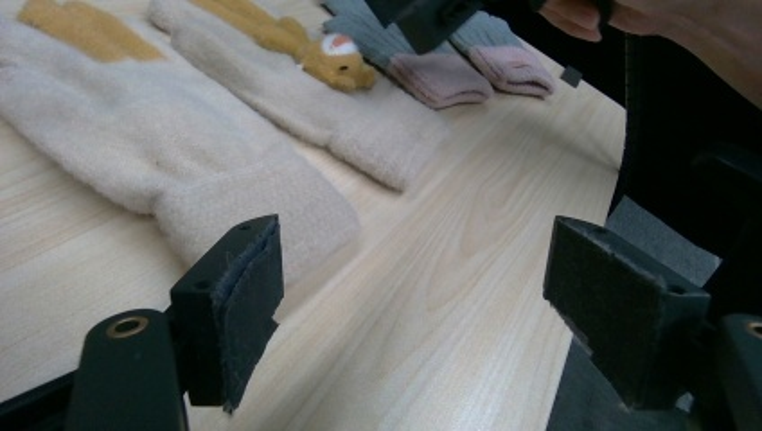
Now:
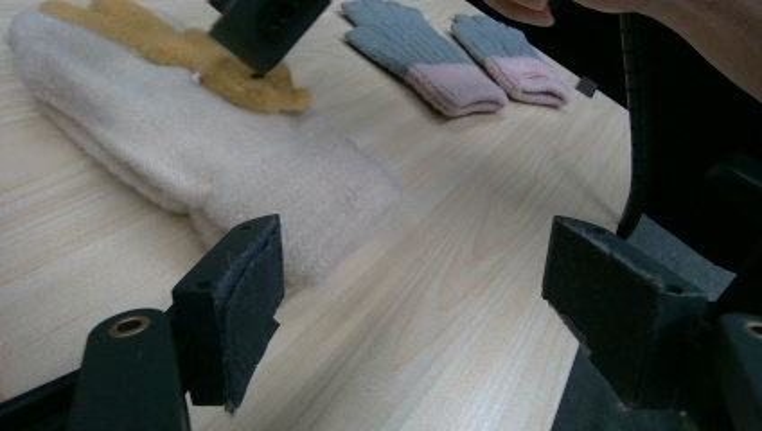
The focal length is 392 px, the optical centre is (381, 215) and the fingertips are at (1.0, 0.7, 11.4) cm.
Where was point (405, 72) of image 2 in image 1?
[386, 63]
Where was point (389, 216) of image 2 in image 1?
[372, 213]
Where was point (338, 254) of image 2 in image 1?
[327, 255]
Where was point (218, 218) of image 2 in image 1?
[190, 220]
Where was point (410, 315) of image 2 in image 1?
[397, 317]
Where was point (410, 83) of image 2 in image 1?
[392, 74]
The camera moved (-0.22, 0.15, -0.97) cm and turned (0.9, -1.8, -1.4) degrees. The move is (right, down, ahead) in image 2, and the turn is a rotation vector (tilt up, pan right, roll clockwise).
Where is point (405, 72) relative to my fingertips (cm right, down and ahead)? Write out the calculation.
Match in image 1: (386, 63)
Lens distortion: small
Without the rotation = (386, 63) rotated by (-0.9, 1.8, 1.4) degrees = (402, 70)
Shift in x = 402 - 405 = -3 px, too small to triangulate
Estimated depth ≈ 29.7 cm
Right of the camera = (x - centre x) × depth / focal length = (405 - 381) × 29.7 / 392 = 1.8 cm
Down from the camera = (y - centre y) × depth / focal length = (72 - 215) × 29.7 / 392 = -10.8 cm
From the fingertips = (right, down, depth) - fingertips = (1.8, -10.8, 29.7) - (1.0, 0.7, 11.4) = (0.8, -11.5, 18.3) cm
Would the fingertips close on that exact spot? no
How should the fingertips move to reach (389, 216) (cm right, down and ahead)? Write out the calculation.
Match in image 1: (372, 213)
Lens distortion: small
Without the rotation = (372, 213) rotated by (-0.9, 1.8, 1.4) degrees = (384, 219)
Shift in x = 384 - 389 = -5 px, too small to triangulate
Estimated depth ≈ 21.3 cm
Right of the camera = (x - centre x) × depth / focal length = (389 - 381) × 21.3 / 392 = 0.4 cm
Down from the camera = (y - centre y) × depth / focal length = (216 - 215) × 21.3 / 392 = 0.1 cm
From the fingertips = (right, down, depth) - fingertips = (0.4, 0.1, 21.3) - (1.0, 0.7, 11.4) = (-0.6, -0.6, 9.9) cm
Would the fingertips close on that exact spot? no
